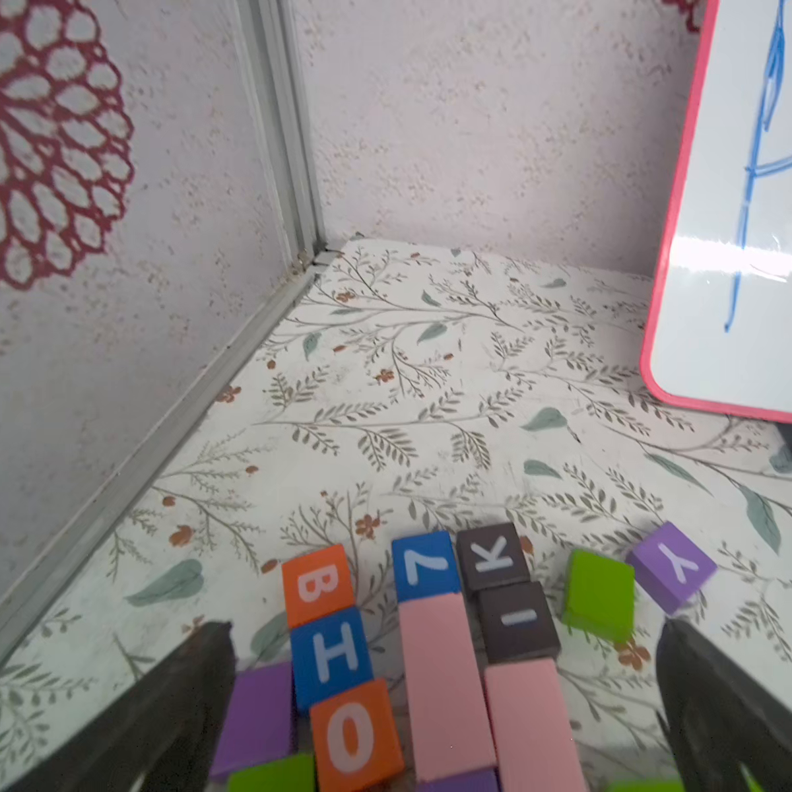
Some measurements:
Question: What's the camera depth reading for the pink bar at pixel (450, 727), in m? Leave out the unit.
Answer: 0.166

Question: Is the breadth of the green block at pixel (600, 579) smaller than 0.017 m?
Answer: No.

